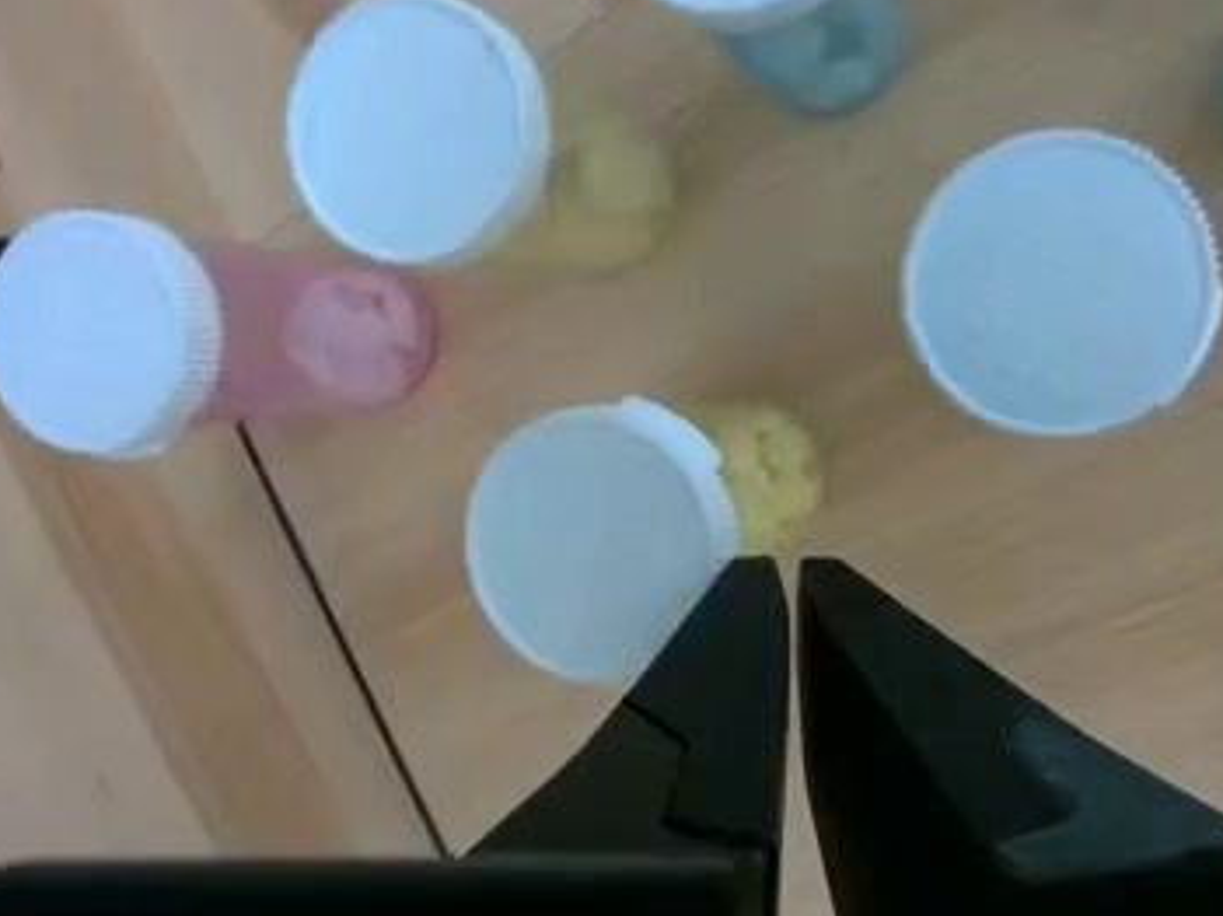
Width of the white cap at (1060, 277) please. 1.0 inches
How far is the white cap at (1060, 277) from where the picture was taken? 3.9 inches
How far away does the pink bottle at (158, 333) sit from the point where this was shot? 4.9 inches
